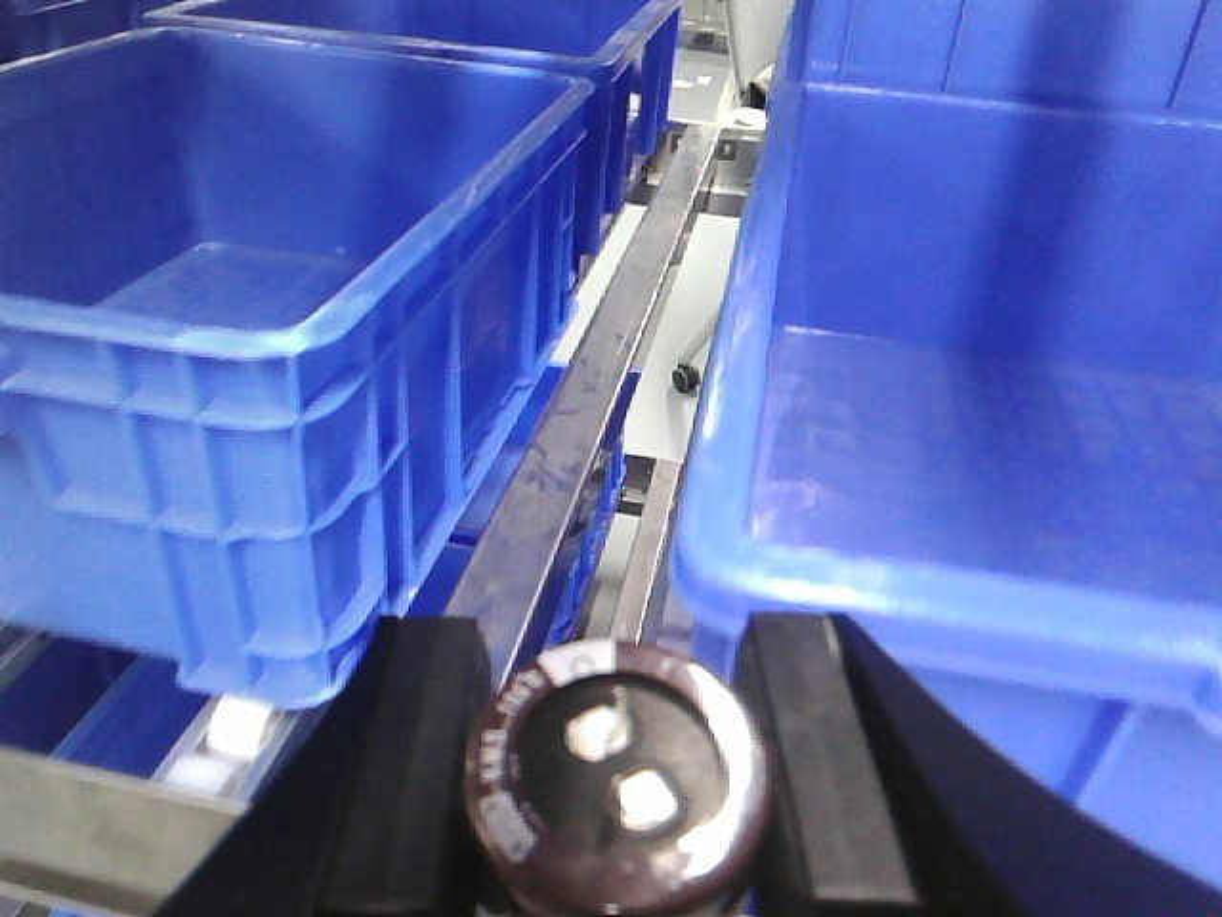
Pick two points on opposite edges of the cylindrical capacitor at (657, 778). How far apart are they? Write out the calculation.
Physical size ≈ 2.7 cm
Edge pixels: (466, 778), (766, 778)
Size in the image = 766 - 466 = 300 px
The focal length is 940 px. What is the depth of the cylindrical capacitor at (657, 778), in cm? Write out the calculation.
Depth = focal length · physical size / size in the image = 940 · 2.7 / 300 = 8.5 cm
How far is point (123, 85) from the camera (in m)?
0.616
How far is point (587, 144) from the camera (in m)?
0.642
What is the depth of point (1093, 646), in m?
0.207
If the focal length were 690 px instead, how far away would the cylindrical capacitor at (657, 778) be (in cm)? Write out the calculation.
Depth = focal length · physical size / size in the image = 690 · 2.7 / 300 = 6.2 cm
